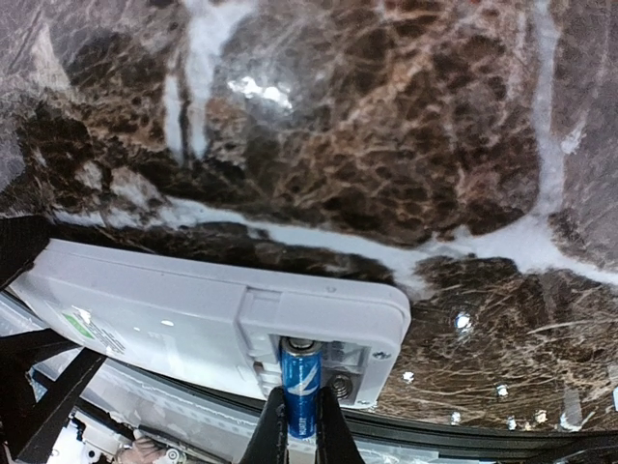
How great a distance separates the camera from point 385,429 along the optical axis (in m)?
0.147

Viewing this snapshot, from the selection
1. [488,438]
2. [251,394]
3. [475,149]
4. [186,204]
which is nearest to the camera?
[475,149]

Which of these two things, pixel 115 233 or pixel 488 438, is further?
pixel 488 438

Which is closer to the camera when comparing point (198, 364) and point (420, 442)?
point (198, 364)

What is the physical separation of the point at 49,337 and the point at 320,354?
0.437 ft

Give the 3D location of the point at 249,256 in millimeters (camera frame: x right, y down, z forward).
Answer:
(-12, 5, 75)

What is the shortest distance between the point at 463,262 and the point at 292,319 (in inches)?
1.45

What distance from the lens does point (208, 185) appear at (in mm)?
63

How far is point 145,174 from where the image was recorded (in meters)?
0.065

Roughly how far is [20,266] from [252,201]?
7.6 cm

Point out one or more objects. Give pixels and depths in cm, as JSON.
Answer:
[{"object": "blue battery", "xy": [299, 385], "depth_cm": 7.8}]

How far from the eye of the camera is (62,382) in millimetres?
105

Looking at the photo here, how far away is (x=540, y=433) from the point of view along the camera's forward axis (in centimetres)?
13.1

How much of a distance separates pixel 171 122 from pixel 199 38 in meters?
0.017

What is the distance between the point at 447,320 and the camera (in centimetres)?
7.5

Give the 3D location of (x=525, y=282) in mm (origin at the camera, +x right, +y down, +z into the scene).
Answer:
(50, 11, 61)

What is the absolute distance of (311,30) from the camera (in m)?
0.039

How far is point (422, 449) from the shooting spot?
0.557ft
